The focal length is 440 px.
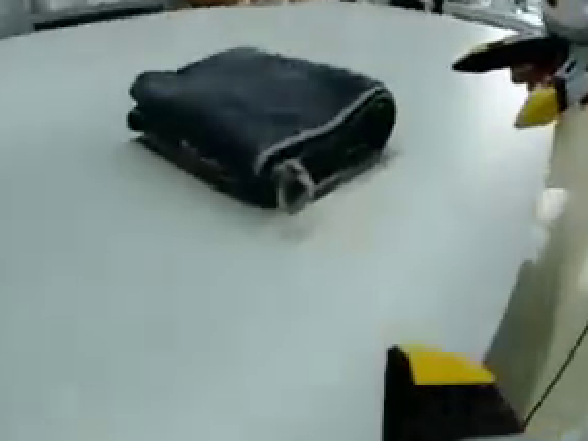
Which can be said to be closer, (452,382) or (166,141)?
(452,382)

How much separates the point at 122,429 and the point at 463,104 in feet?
1.868

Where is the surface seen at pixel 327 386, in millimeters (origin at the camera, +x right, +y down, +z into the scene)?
(18, 73, 183)

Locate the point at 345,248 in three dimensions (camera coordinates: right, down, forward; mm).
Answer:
(33, 18, 271)

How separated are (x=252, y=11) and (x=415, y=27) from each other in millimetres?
570

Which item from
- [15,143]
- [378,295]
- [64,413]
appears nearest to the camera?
[64,413]

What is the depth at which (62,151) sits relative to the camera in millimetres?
351

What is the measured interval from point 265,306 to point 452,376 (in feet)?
0.432

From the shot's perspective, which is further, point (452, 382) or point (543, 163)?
point (543, 163)

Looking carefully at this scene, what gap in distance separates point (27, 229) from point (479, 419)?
0.273 meters

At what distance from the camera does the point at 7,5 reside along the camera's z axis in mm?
1281

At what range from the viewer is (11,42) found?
851mm

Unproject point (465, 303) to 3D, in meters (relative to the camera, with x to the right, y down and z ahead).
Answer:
(0.101, 0.049, 0.235)

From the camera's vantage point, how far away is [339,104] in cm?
33.3

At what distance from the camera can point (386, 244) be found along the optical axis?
0.279 meters

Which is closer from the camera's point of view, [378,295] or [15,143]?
[378,295]

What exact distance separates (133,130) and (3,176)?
140mm

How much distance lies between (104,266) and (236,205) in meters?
0.105

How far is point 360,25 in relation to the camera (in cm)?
116.4

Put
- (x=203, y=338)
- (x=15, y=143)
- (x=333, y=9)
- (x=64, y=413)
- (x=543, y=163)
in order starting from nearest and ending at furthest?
(x=64, y=413) < (x=203, y=338) < (x=15, y=143) < (x=543, y=163) < (x=333, y=9)

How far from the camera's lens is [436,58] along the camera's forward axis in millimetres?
829

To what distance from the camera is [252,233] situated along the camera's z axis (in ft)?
0.905

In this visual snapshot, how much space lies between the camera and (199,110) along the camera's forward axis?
326mm
